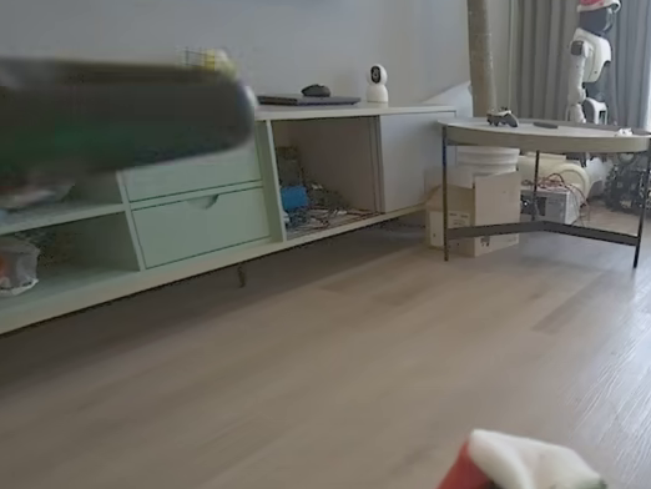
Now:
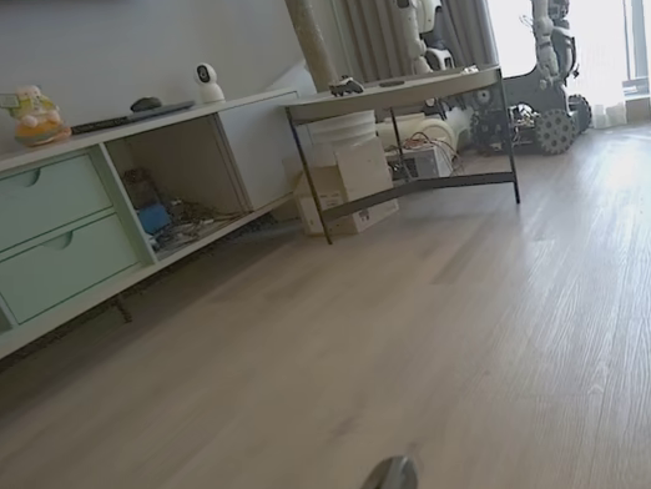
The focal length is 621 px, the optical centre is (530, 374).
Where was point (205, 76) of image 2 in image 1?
[376, 77]
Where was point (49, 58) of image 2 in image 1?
[246, 30]
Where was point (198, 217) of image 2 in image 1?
[334, 206]
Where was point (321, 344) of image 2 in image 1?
[412, 361]
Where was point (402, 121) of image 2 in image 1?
[544, 158]
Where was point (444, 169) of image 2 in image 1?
[571, 214]
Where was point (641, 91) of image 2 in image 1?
out of view
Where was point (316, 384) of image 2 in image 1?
[398, 401]
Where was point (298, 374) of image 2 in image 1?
[384, 385]
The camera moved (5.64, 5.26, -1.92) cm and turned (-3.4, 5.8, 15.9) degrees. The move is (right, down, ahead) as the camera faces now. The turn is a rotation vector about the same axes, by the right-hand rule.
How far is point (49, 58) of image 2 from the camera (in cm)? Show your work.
In image 1: (246, 30)
Lens distortion: too large to triangulate
Depth ≈ 185.9 cm
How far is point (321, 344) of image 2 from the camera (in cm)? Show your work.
In image 1: (412, 361)
Lens distortion: small
Without the rotation = (412, 361) rotated by (3.4, -5.8, -15.9) degrees = (342, 366)
Disparity in y = 366 - 344 = 22 px
Pixels from centre = 366 - 374 = -8 px
Depth = (focal length * move down - pixels from centre * move ahead) / disparity = (621 * 5.26 - (-8) * (-1.92)) / 22 = (3266.46 - 15.36) / 22 = 3251.1 / 22 = 147.8 cm
